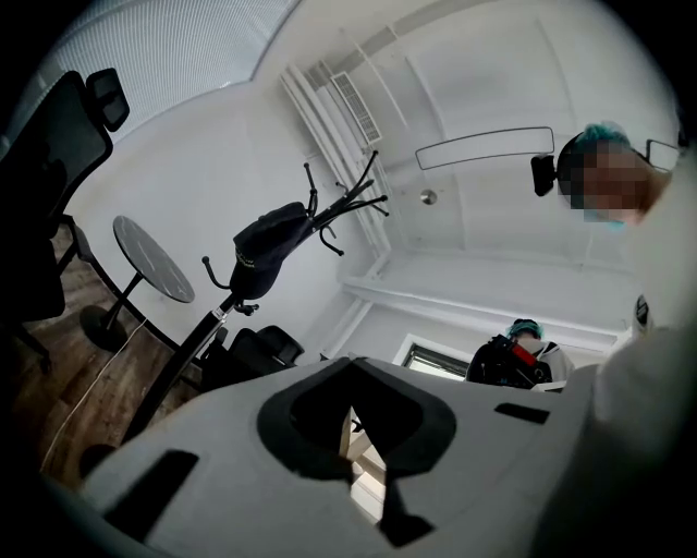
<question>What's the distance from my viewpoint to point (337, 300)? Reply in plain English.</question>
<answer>The range from the camera to point (337, 300) is 254 cm.</answer>
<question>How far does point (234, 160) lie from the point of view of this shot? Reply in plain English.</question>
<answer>Seen from the camera, point (234, 160) lies at a depth of 134 cm.</answer>
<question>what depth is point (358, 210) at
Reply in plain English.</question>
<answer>The camera is separated from point (358, 210) by 231 cm.</answer>
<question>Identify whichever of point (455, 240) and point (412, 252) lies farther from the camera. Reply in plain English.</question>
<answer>Given point (455, 240) and point (412, 252), the farther one from the lens is point (412, 252).</answer>
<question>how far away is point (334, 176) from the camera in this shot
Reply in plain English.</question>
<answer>The z-distance from the camera to point (334, 176) is 225 cm.</answer>
